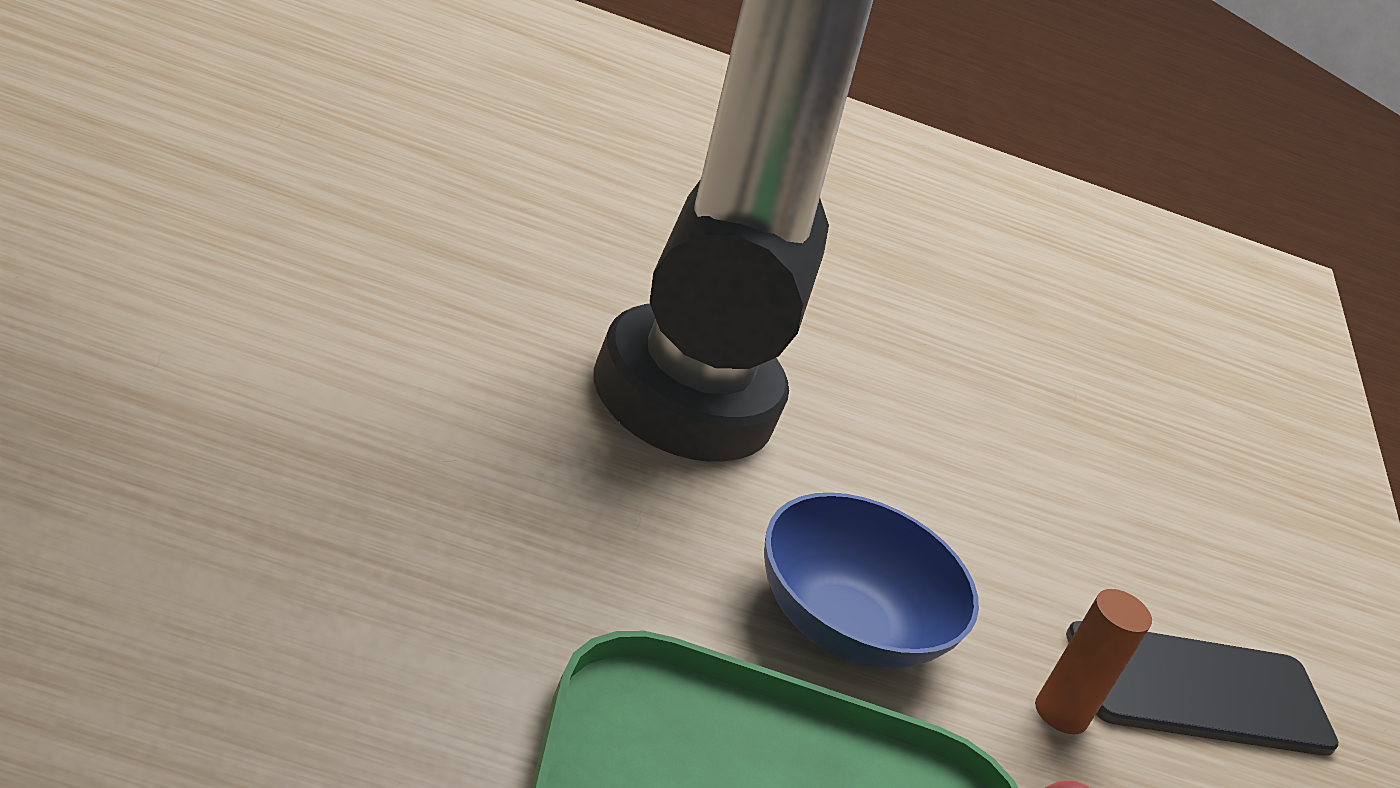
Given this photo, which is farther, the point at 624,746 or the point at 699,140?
the point at 699,140

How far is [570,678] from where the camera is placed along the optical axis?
1.141 m

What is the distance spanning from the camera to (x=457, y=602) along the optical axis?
116.9 centimetres

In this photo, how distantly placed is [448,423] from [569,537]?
103 millimetres

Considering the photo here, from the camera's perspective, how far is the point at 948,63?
147.17 inches

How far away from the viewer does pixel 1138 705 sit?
1.278m

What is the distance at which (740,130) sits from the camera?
1236 mm

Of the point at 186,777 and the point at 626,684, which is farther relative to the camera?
the point at 626,684

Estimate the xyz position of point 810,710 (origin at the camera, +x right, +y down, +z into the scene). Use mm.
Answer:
(58, 166, 1190)

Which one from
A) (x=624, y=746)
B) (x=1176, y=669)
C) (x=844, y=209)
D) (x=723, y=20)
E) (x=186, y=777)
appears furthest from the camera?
(x=723, y=20)

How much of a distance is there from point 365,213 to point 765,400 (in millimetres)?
285

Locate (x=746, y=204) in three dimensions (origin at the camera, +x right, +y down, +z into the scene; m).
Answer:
(0.026, -0.105, 1.254)

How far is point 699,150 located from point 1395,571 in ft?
1.836

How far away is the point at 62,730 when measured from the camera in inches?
40.04

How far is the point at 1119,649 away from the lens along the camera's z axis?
1213 millimetres

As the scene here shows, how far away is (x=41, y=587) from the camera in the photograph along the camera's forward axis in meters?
1.080

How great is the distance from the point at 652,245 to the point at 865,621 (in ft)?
1.155
